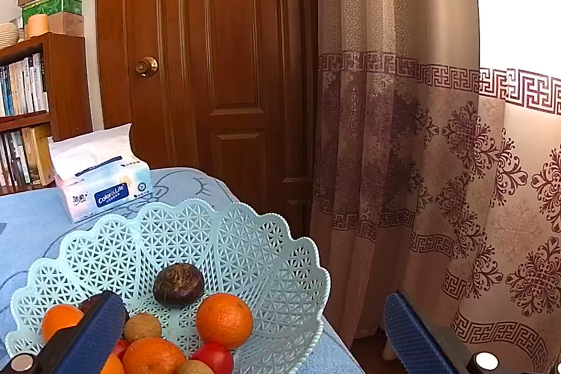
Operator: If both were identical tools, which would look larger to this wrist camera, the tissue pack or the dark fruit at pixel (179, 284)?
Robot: the dark fruit
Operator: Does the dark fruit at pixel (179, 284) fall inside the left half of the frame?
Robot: yes
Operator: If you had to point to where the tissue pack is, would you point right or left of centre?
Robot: left
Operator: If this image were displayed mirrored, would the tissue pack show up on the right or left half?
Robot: right
